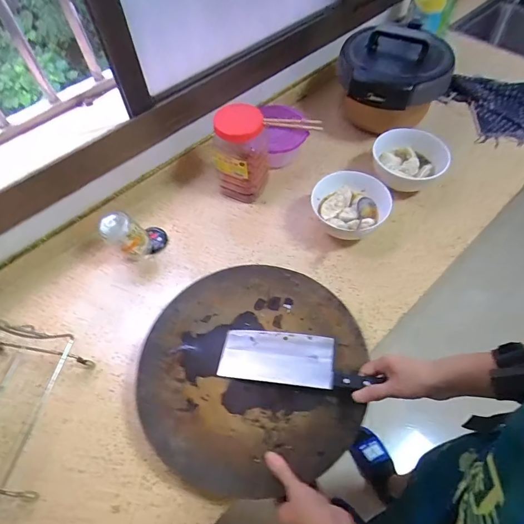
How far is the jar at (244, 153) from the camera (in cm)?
81.6
